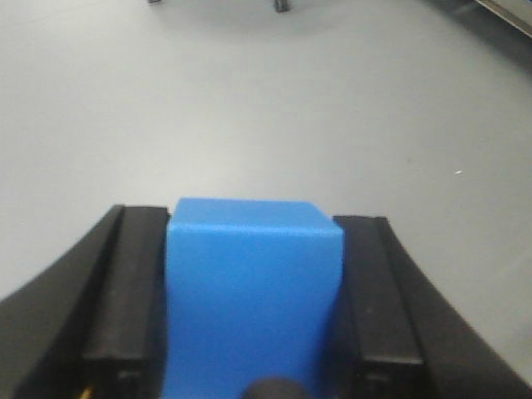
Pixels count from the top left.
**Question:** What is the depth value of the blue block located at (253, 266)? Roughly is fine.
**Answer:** approx. 9 centimeters

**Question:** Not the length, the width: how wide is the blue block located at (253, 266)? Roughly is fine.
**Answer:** approx. 3 centimeters

